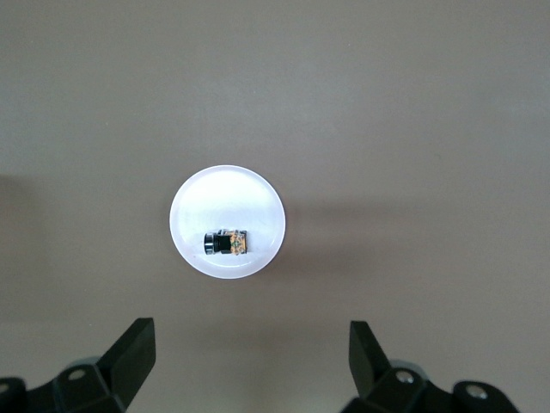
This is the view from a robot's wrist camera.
Query: The distance from the gripper fingertips to the white plate at pixel (226, 197) is what, in meters? Answer in a sentence.
Result: The distance separating the white plate at pixel (226, 197) from the fingertips is 0.388 meters.
